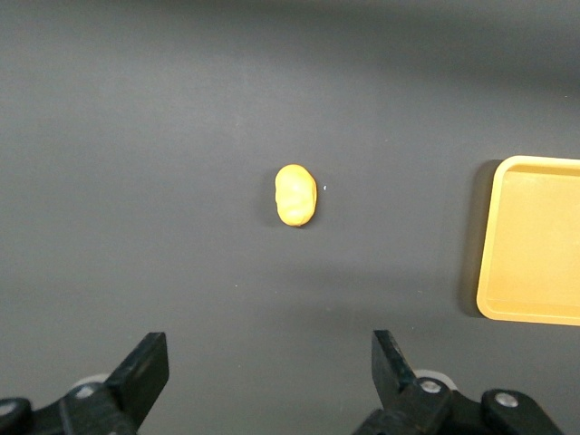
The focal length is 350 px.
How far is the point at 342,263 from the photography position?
0.586 metres

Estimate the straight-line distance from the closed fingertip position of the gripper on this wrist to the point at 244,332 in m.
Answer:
0.464

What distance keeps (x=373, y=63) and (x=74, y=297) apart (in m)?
0.629

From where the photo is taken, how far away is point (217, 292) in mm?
595

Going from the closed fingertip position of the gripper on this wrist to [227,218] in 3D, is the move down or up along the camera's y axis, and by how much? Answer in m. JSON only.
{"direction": "up", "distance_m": 0.066}

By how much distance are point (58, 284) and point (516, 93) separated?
0.814m

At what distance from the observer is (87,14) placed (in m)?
0.539

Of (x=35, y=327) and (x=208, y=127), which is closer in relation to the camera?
(x=208, y=127)

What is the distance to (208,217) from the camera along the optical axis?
579mm

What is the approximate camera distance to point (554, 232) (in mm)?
571

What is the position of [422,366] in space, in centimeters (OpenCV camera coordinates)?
(22.6, 25.3, 60.8)

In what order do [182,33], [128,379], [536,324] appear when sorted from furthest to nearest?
[536,324]
[182,33]
[128,379]

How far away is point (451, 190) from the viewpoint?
568mm

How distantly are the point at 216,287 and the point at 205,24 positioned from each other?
42.1cm

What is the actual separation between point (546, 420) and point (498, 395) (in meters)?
0.012

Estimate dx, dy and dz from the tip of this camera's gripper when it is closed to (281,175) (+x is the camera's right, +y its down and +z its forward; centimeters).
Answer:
(-0.7, -13.2, 36.7)

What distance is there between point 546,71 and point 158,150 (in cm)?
62.4

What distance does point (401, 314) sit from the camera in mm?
597

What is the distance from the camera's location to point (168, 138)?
56.2 cm

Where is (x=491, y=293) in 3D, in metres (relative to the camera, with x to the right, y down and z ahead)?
(0.333, 0.120, 0.585)

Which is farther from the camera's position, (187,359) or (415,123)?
(187,359)

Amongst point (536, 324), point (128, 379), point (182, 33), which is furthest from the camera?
point (536, 324)

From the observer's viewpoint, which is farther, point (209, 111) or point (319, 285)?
point (319, 285)

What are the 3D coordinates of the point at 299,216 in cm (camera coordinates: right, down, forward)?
(1.0, -0.8, 52.3)

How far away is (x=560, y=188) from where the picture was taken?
0.563 meters

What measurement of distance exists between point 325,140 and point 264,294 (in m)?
0.273

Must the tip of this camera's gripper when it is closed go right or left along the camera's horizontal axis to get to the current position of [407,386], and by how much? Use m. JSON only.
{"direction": "right", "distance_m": 0.047}
